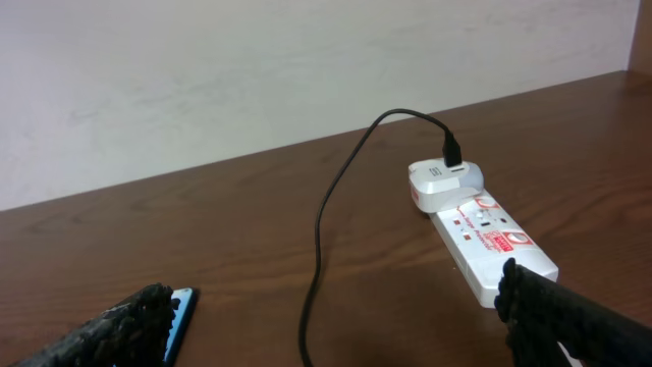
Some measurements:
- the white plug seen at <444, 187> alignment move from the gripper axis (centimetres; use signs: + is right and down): [11.6, 6.6]
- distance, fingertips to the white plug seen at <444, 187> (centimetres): 25.6
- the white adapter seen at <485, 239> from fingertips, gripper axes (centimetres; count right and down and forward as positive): [14.1, 9.3, 17.0]
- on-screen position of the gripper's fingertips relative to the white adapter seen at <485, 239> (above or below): below
